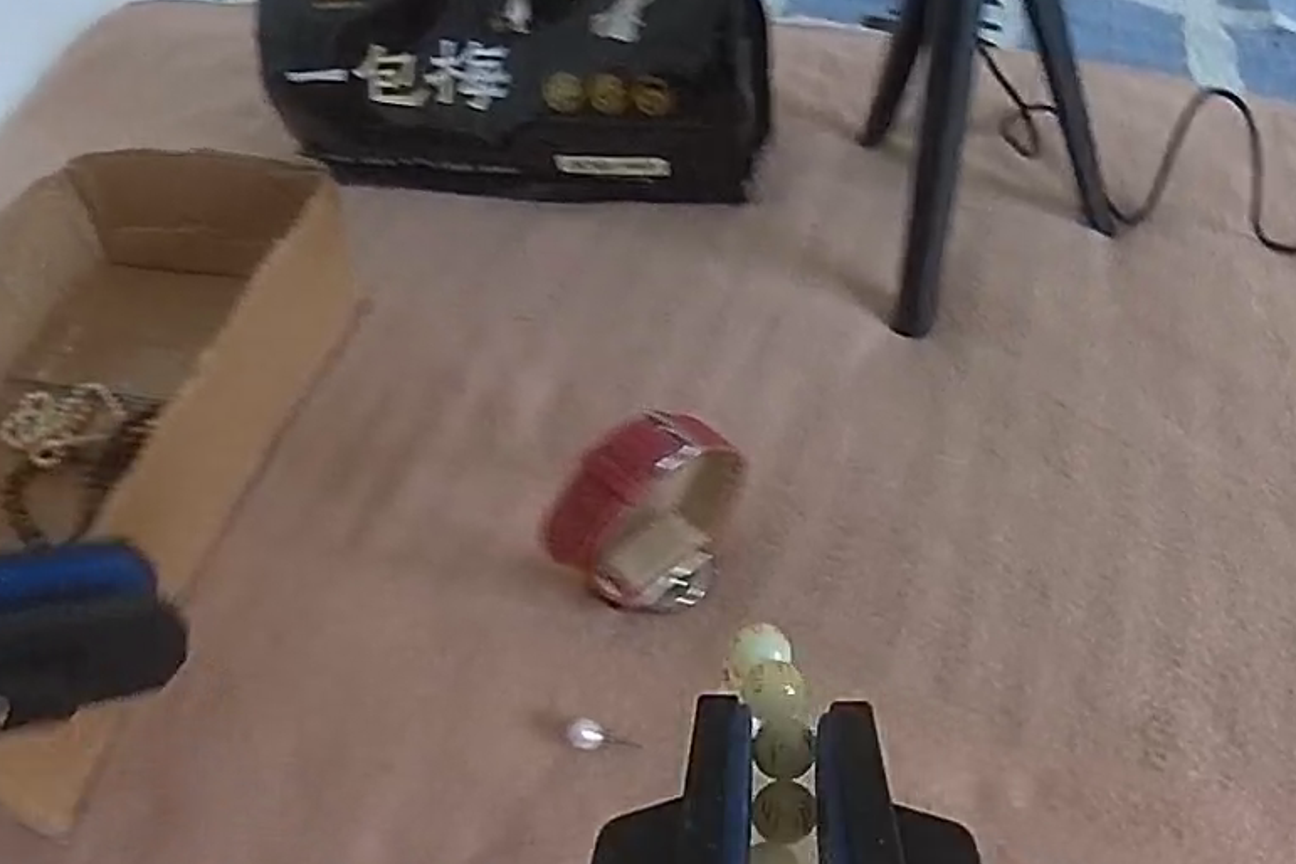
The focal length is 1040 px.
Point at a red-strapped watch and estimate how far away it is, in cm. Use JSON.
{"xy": [619, 513], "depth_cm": 27.5}
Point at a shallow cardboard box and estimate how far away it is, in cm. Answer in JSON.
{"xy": [180, 279], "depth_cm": 40.8}
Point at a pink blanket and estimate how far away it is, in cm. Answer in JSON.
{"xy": [1189, 590], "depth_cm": 30.5}
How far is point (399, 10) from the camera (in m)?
0.411
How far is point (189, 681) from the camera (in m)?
0.286
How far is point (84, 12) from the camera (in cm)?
58.2
